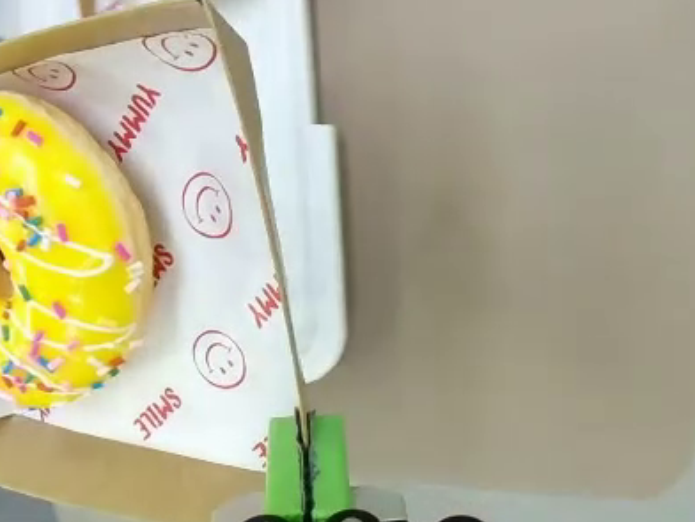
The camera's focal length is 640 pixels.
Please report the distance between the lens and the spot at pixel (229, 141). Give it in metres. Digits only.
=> 0.163
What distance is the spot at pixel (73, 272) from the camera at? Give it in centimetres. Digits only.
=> 14.3
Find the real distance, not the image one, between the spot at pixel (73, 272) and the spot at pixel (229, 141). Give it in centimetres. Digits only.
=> 5.2
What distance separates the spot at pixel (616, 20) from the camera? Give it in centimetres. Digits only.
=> 35.1
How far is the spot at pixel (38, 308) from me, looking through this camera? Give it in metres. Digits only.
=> 0.146
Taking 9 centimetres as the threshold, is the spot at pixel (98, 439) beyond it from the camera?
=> yes
